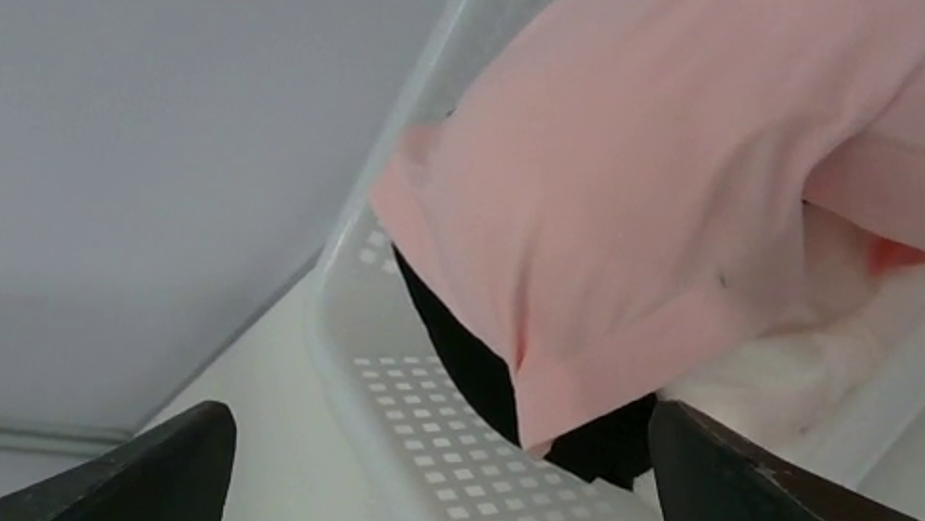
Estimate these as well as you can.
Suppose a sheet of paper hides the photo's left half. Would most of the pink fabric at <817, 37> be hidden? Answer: No
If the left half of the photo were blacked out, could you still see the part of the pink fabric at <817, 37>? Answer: Yes
